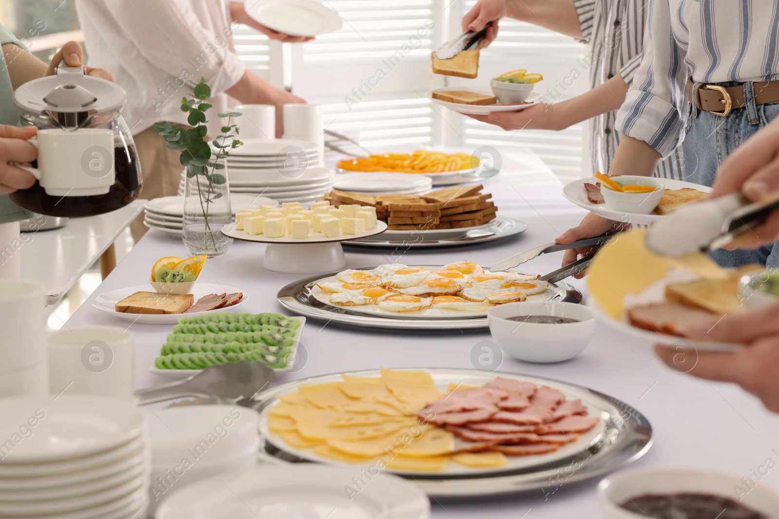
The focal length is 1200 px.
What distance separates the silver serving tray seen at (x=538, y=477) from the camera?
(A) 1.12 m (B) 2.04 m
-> (A)
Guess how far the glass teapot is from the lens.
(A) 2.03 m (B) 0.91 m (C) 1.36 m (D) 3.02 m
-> (C)
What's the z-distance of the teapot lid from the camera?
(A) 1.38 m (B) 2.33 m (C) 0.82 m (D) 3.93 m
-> (A)
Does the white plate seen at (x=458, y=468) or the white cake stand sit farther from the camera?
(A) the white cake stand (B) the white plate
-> (A)
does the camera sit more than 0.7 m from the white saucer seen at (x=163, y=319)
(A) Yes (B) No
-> (A)
